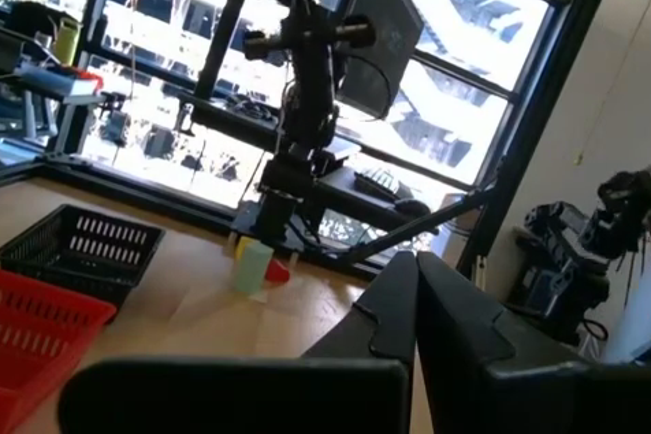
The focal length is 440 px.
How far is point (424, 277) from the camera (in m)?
0.09
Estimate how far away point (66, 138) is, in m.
2.18
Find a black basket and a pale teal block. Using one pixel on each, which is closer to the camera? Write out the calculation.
Black basket: pixel (84, 249), depth ≈ 51.5 cm
Pale teal block: pixel (257, 255), depth ≈ 59.7 cm
Depths: 51.5 < 59.7
Closer to the camera: black basket
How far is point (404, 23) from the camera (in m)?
1.38
